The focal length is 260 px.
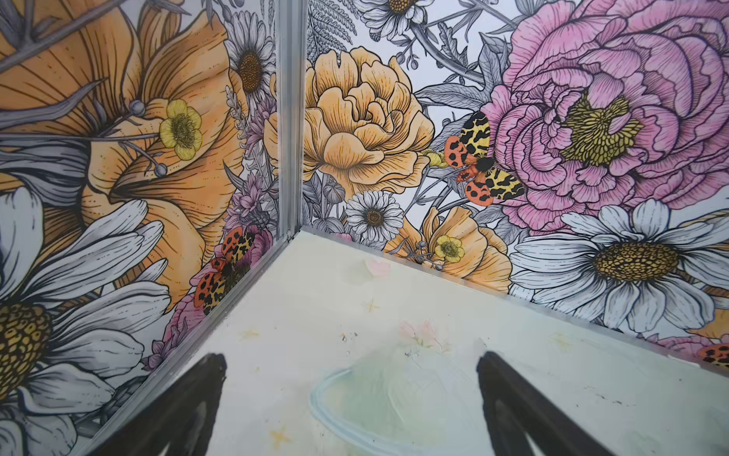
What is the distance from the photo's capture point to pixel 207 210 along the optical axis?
37.6cm

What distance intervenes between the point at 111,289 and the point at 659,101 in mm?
705

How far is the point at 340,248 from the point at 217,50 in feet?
1.237

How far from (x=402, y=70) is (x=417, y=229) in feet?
0.926

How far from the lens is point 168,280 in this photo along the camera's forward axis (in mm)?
344

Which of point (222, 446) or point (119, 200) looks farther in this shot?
point (222, 446)

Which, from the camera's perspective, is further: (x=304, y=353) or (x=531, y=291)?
(x=531, y=291)

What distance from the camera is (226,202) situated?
0.411 meters

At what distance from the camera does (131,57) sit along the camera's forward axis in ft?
0.754

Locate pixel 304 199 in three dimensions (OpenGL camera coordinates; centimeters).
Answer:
(-14.2, 6.3, -60.8)

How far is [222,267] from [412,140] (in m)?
0.395

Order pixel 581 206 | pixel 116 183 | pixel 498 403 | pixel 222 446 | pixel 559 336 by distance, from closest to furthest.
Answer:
pixel 498 403 → pixel 116 183 → pixel 222 446 → pixel 581 206 → pixel 559 336

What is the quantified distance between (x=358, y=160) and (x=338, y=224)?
0.155 meters

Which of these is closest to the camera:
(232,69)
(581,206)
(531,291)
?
(232,69)

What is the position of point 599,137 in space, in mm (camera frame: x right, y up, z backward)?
(344, 124, -399)

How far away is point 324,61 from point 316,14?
0.064 m

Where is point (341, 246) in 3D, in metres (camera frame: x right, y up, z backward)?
(-0.052, -0.036, -0.572)

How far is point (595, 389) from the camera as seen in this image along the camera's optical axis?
41.2cm

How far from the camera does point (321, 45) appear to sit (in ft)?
1.446

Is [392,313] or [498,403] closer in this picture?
[498,403]

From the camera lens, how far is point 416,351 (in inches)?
16.10

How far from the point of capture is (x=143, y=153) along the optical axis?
0.874ft

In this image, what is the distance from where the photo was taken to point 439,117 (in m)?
0.445
